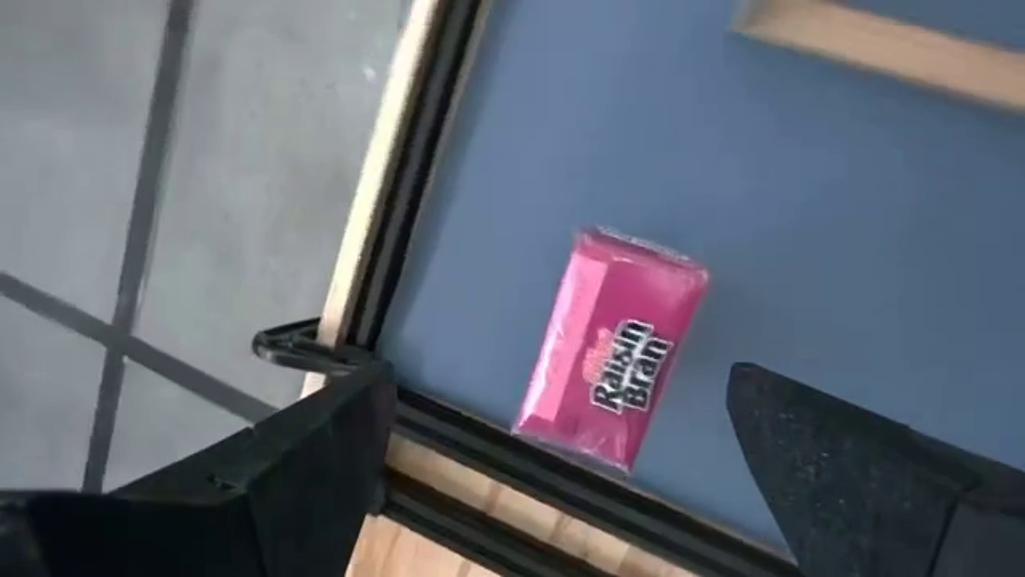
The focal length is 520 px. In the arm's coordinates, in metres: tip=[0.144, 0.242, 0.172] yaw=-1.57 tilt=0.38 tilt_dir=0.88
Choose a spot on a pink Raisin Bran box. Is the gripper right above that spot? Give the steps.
Pink Raisin Bran box: at (631, 289)
Going straight down, the gripper lands at: (601, 336)
Error right in the image ≈ 0.009 m
Error up in the image ≈ 0.015 m
Image right, in the arm's axes = (cos(yaw), sin(yaw)) = (cos(-1.57), sin(-1.57)) = (0.001, -1.000)
Image up, in the arm's axes = (-sin(yaw), cos(yaw)) = (1.000, 0.001)
Move = error right × image right + error up × image up = 0.009 × (0.001, -1.000) + 0.015 × (1.000, 0.001) = (0.015, -0.009) m
New position = tip + move = (0.144, 0.242) + (0.015, -0.009) = (0.159, 0.233) m
Length of the move = √(0.015² + (-0.009)²) = 0.017 m
Lined up (within 0.02 m)? 0.017 < 0.02, so yes
